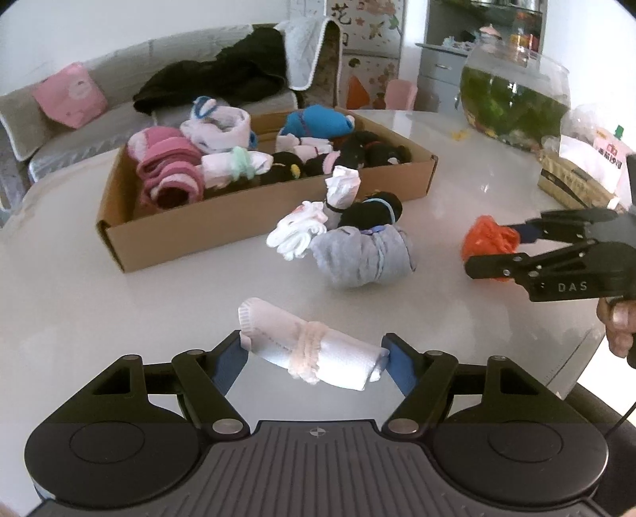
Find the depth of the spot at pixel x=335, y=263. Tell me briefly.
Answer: Relative to the camera, the spot at pixel x=335, y=263 sits at a depth of 189 mm.
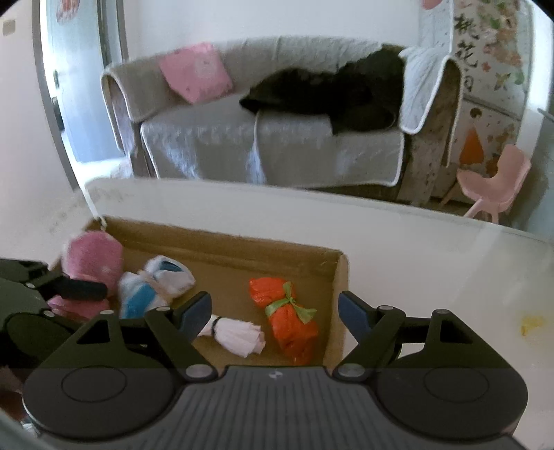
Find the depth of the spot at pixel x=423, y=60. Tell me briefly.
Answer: Relative to the camera, the spot at pixel x=423, y=60 sits at a depth of 645 mm.
